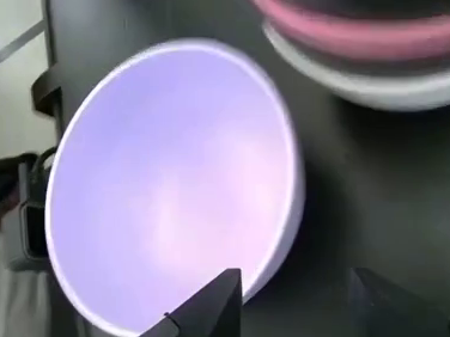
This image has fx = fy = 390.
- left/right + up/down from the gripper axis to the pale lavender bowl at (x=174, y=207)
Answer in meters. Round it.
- Left 0.07 m and down 0.03 m.
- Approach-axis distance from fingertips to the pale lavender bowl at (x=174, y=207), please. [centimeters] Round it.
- 15 cm.
